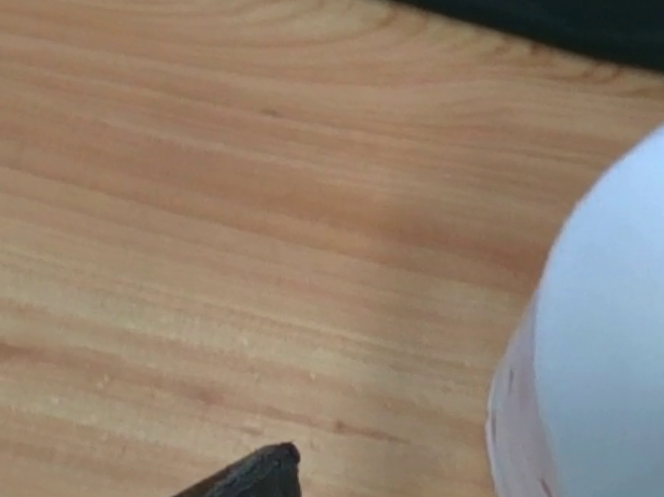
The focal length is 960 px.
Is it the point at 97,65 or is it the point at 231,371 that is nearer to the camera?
the point at 231,371

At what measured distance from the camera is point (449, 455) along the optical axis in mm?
267

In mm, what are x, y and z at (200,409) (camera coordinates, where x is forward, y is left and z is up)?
(277, 35, -45)

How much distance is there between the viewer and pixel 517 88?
0.294m

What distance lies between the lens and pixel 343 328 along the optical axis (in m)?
0.279

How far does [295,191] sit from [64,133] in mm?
66

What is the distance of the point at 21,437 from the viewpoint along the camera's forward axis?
0.916 ft

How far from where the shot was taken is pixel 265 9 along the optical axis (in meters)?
0.307

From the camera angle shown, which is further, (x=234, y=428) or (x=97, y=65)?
(x=97, y=65)

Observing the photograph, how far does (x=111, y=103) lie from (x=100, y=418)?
3.56 inches

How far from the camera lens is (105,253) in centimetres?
29.1

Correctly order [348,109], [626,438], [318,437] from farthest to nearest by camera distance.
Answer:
1. [348,109]
2. [318,437]
3. [626,438]

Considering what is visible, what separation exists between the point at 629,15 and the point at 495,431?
0.133 metres

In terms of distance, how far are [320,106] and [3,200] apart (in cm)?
9.1

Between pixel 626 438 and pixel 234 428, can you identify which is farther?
pixel 234 428

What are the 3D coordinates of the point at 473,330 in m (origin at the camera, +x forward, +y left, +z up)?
(0.276, -0.041, -0.023)

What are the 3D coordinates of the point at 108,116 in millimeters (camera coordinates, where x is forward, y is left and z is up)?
(301, 61, 36)

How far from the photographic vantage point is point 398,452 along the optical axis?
0.269 m

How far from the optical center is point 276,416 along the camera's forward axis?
10.80 inches

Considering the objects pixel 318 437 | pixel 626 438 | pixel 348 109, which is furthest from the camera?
pixel 348 109

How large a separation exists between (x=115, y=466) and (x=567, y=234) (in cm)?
16.0

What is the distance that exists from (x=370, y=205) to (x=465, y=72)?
0.051m

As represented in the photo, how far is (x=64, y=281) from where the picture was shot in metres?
0.290
